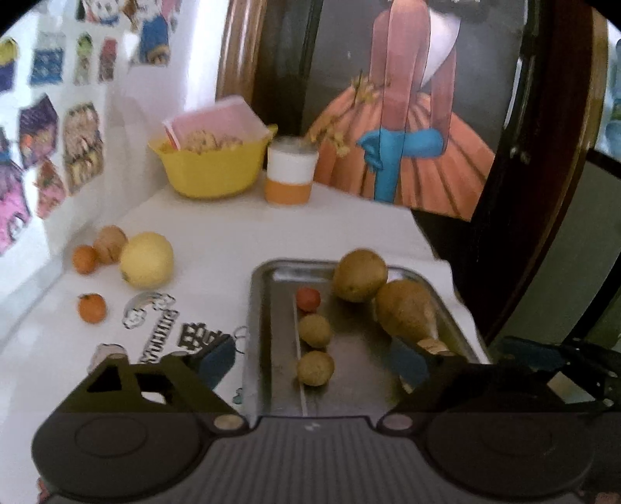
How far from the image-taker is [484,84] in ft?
1.952

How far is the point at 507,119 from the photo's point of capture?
2.117 ft

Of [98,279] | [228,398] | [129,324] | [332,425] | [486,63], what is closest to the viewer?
[332,425]

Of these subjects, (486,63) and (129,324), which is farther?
(486,63)

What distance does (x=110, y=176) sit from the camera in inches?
12.33

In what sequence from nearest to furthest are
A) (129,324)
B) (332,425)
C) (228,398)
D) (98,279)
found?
(332,425) → (228,398) → (129,324) → (98,279)

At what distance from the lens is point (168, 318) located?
0.238m

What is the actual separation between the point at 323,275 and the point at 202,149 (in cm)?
25.1

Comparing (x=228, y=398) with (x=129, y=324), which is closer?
(x=228, y=398)

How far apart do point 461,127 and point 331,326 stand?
75.2 centimetres

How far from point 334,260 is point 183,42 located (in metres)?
0.505

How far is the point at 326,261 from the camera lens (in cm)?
32.9

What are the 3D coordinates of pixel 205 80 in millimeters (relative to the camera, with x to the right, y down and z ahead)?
(-217, -384, 464)

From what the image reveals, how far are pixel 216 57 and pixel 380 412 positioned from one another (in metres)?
0.632

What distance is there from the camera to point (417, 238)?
1.519ft

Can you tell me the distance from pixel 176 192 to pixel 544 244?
932mm

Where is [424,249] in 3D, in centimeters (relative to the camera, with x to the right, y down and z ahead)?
(18.1, -3.2, 43.6)

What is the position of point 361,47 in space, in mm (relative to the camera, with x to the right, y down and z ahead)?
(130, -581, 578)

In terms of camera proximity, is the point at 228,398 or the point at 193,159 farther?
the point at 193,159

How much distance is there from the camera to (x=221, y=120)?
41.9 centimetres

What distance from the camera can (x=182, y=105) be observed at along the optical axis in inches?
18.69

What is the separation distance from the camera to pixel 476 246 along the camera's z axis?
3.000 ft

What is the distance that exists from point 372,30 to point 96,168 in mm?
713
